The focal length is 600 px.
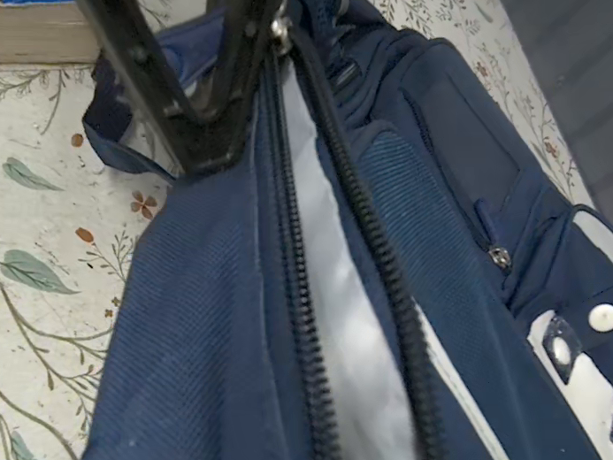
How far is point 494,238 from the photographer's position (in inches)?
13.73

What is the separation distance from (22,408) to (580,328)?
291 millimetres

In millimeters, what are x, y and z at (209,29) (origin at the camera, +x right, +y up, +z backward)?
(-23, 43, -144)

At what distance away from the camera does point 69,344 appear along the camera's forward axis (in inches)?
9.19

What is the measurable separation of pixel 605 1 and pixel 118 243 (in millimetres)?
571

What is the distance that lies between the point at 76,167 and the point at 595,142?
0.532m

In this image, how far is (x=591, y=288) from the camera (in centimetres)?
35.6

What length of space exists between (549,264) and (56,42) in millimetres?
285

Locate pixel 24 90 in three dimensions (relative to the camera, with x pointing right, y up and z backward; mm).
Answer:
(-135, 61, -284)

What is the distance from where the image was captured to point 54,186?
26.6 centimetres

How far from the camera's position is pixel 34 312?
9.13 inches

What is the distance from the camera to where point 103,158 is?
0.272 metres

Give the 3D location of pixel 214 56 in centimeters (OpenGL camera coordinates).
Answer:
(-2.3, 3.7, -14.6)

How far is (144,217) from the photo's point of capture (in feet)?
0.939

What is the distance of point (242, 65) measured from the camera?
14.6cm

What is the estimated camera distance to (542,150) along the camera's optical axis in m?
0.567

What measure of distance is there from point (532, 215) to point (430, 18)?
10.30 inches
